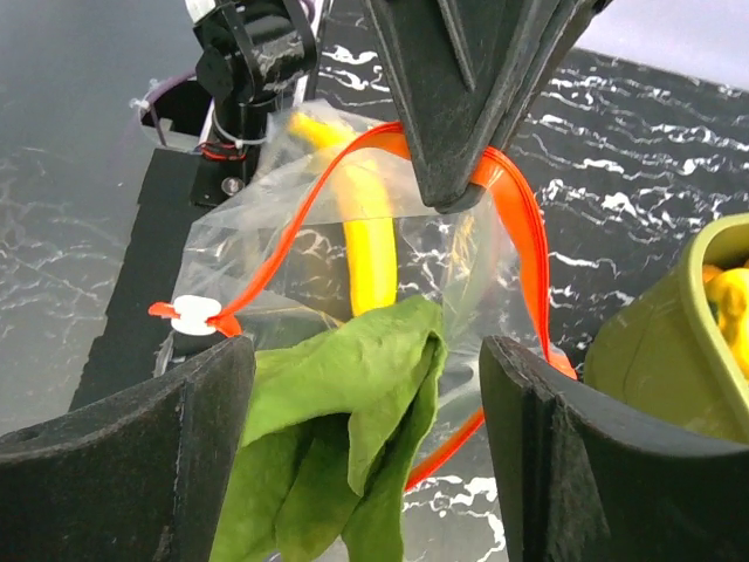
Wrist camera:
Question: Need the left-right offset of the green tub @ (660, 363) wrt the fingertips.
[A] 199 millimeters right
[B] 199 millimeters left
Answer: [A]

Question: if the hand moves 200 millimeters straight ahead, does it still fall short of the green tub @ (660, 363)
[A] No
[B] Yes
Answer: [A]

